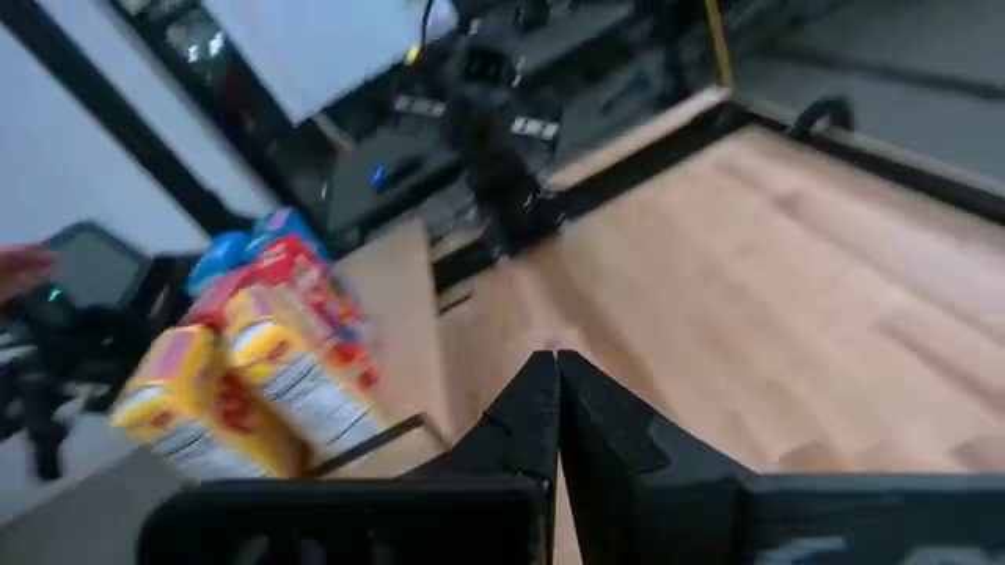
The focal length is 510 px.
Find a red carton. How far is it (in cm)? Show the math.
Location: (291, 272)
Edges: (266, 245), (370, 358)
Size in the image = √((370 - 266)² + (358 - 245)²) = 154 px
Real size ≈ 12.6 cm
Distance = focal length · real size / size in the image = 510 · 12.6 / 154 = 41.7 cm
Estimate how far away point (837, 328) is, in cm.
44.0
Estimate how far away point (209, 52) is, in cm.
274.6
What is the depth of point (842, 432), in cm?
37.4
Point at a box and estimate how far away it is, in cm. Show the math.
Location: (190, 408)
Edges: (141, 362), (298, 473)
Size in the image = √((298 - 141)² + (473 - 362)²) = 192 px
Real size ≈ 12.5 cm
Distance = focal length · real size / size in the image = 510 · 12.5 / 192 = 33.2 cm
